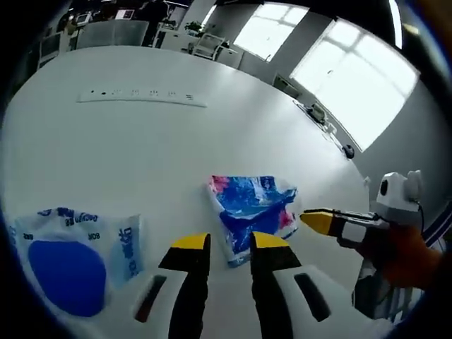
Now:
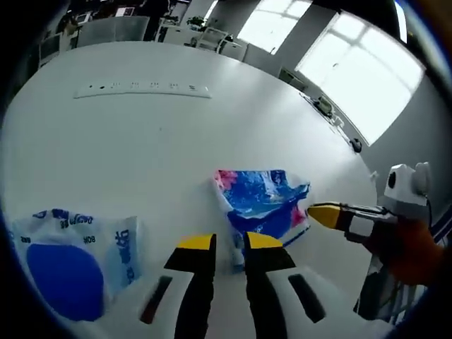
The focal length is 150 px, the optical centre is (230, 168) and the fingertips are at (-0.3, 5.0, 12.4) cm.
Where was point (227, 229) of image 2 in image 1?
[220, 229]
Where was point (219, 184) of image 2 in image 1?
[213, 189]
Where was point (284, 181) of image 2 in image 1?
[273, 187]
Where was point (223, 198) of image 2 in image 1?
[216, 201]
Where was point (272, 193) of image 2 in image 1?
[261, 197]
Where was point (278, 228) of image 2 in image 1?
[267, 229]
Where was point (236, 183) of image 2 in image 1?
[228, 188]
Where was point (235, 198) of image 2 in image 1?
[227, 200]
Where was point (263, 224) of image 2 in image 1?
[253, 225]
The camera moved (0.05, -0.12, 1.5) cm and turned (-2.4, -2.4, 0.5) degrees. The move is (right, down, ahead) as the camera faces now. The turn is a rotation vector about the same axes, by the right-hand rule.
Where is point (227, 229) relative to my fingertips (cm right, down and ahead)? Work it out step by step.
Match in image 1: (220, 229)
Lens distortion: small
With the camera's turn undone = (220, 229) rotated by (2.4, 2.4, -0.5) degrees = (227, 222)
Shift in y = 222 − 229 = -7 px, too small to triangulate
Depth by eye ≈ 14.5 cm
Right of the camera ≈ -0.3 cm
Down from the camera ≈ 6.3 cm
From the fingertips = (right, down, depth) − fingertips = (-0.3, 6.3, 14.5) − (-0.3, 5.0, 12.4) = (0.0, 1.3, 2.1) cm
Between the fingers? no
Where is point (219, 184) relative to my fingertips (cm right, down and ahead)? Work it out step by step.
Match in image 1: (213, 189)
Lens distortion: small
With the camera's turn undone = (213, 189) rotated by (2.4, 2.4, -0.5) degrees = (220, 183)
Shift in x = 220 − 219 = 1 px, too small to triangulate
Depth by eye ≈ 16.1 cm
Right of the camera = (x − centre x) × depth ÷ focal length = (219 − 230) × 16.1 ÷ 150 = -1.2 cm
Down from the camera = (y − centre y) × depth ÷ focal length = (184 − 168) × 16.1 ÷ 150 = 1.7 cm
From the fingertips = (right, down, depth) − fingertips = (-1.2, 1.7, 16.1) − (-0.3, 5.0, 12.4) = (-0.9, -3.3, 3.7) cm
Between the fingers? no
